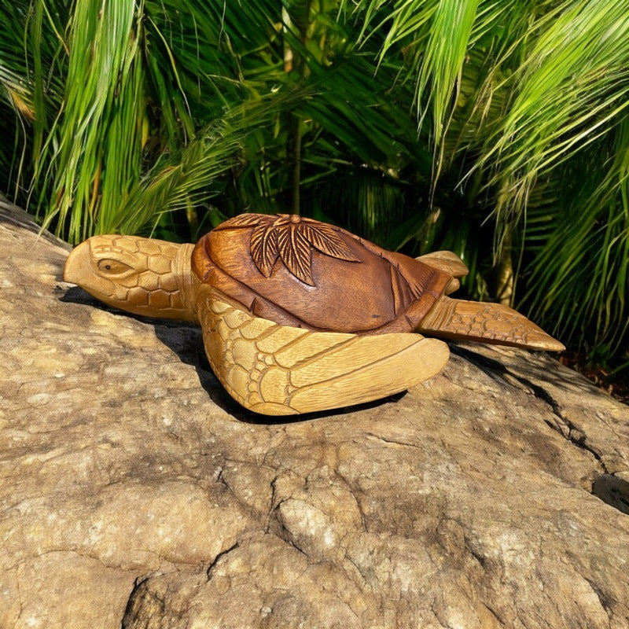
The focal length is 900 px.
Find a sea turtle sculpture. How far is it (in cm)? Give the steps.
Location: (300, 308)
Edge pixels: (64, 273), (560, 347)
Apparent size = √((560 - 64)² + (347 - 273)²) = 501 px
Physical size ≈ 37.5 cm
Distance = focal length · physical size / apparent size = 900 · 37.5 / 501 = 67.4 cm
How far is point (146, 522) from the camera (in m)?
0.543
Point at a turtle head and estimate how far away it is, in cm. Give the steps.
Location: (134, 275)
Edge pixels: (68, 256), (191, 289)
Apparent size = √((191 - 68)² + (289 - 256)²) = 127 px
Physical size ≈ 10.0 cm
Distance = focal length · physical size / apparent size = 900 · 10.0 / 127 = 70.9 cm
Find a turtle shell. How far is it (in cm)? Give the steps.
Location: (314, 275)
Edge pixels: (194, 249), (437, 299)
Apparent size = √((437 - 194)² + (299 - 249)²) = 248 px
Physical size ≈ 18.7 cm
Distance = focal length · physical size / apparent size = 900 · 18.7 / 248 = 67.9 cm
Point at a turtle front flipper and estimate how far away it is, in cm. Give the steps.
Location: (307, 360)
Edge pixels: (206, 348), (435, 374)
Apparent size = √((435 - 206)² + (374 - 348)²) = 230 px
Physical size ≈ 16.3 cm
Distance = focal length · physical size / apparent size = 900 · 16.3 / 230 = 63.8 cm
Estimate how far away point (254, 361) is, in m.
0.632
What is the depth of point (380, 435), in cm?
62.6
